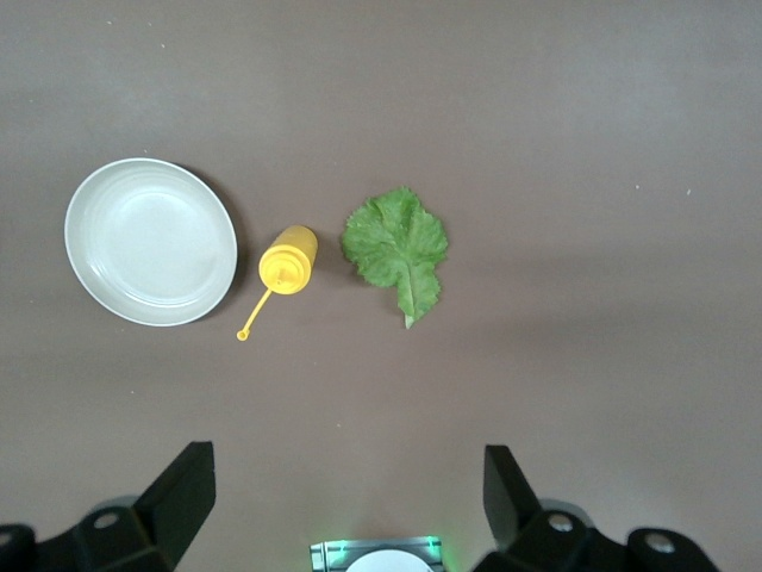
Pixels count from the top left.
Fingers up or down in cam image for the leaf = up
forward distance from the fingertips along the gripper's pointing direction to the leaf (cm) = 38.1
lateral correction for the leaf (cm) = right by 2.8
